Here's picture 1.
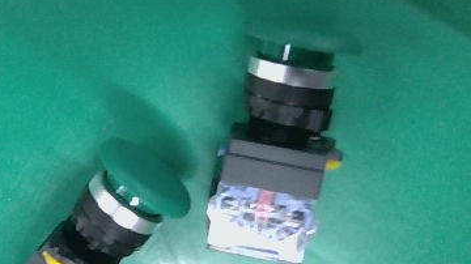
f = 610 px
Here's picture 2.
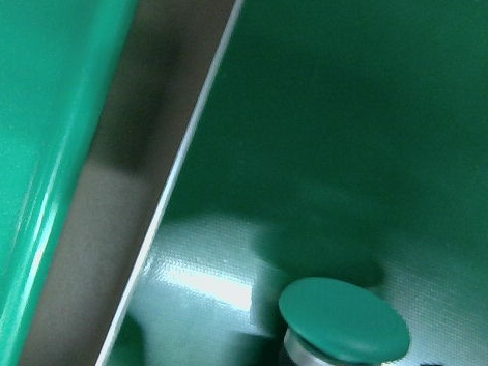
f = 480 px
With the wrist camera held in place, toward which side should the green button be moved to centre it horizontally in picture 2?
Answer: left
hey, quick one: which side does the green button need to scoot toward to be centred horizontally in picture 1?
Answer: right
